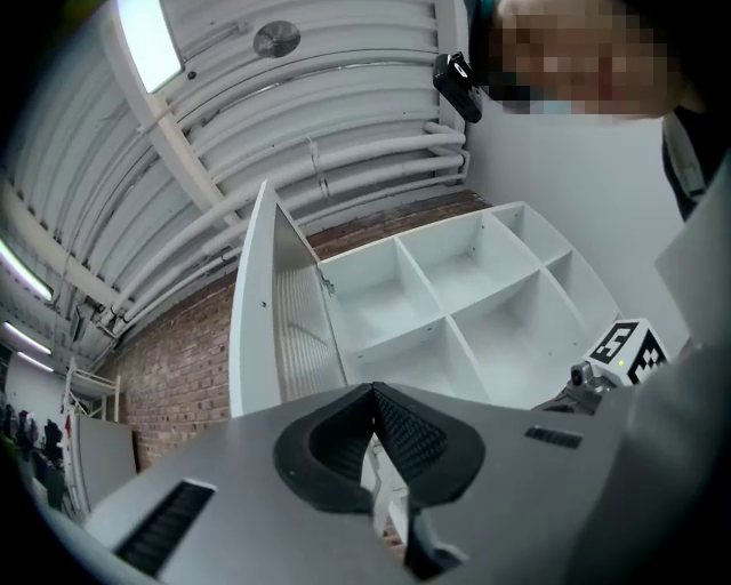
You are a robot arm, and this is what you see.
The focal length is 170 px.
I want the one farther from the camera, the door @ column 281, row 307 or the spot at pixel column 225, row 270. The spot at pixel column 225, row 270 is the farther one.
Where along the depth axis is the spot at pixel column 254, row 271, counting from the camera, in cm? About 17.3 cm.
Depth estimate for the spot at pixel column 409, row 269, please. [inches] Estimated at 21.2 in.
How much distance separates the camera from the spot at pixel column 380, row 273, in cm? Somewhere near 70.2 cm.
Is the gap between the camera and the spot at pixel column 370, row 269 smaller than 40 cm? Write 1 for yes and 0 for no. 0
